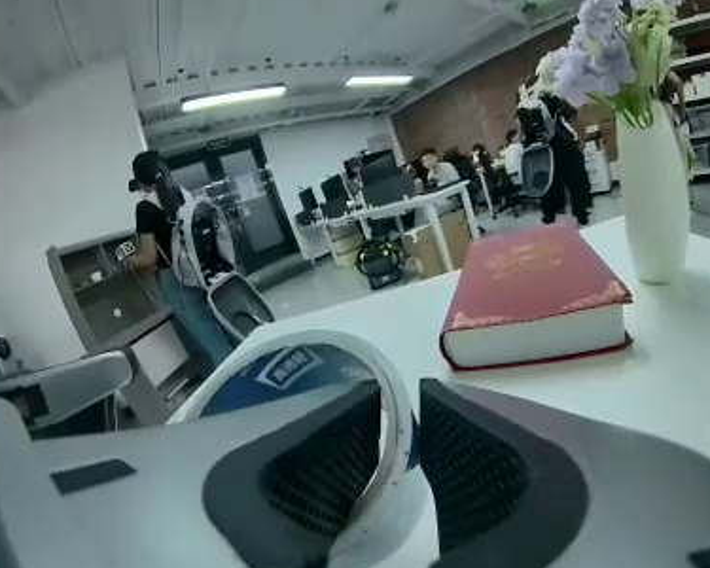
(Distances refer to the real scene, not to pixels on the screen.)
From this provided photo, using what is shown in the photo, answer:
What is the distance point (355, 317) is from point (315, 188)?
4435 mm

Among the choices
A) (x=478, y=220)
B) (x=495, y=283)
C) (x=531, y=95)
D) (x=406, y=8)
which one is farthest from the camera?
(x=478, y=220)

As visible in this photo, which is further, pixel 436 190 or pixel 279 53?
pixel 279 53

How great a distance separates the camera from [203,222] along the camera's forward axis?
145.2 centimetres

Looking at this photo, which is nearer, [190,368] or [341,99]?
[190,368]

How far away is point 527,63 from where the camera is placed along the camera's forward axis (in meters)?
2.949

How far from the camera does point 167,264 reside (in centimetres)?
142.7

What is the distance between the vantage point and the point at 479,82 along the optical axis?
358.5 cm

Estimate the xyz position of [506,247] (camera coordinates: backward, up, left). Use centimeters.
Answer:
(-39.1, 5.2, -22.9)

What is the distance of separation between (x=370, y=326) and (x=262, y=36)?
3.310 metres

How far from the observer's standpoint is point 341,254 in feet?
14.016

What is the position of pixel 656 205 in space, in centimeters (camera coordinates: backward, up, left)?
(-19.0, 7.1, -30.7)

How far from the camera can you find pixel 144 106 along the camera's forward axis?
7.986 feet

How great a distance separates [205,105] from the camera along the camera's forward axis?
250.6 cm

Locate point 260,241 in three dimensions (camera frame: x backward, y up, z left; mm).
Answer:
(-4539, 660, 1536)

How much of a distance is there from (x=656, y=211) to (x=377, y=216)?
8.969ft

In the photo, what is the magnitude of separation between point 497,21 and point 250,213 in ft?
15.682

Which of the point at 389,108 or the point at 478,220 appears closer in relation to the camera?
the point at 478,220

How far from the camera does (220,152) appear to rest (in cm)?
406.8

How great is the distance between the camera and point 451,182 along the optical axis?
2.644 meters

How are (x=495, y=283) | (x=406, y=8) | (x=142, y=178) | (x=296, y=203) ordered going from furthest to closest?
1. (x=296, y=203)
2. (x=406, y=8)
3. (x=142, y=178)
4. (x=495, y=283)

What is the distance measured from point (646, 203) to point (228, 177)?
4.881 meters

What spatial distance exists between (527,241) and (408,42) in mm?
4383
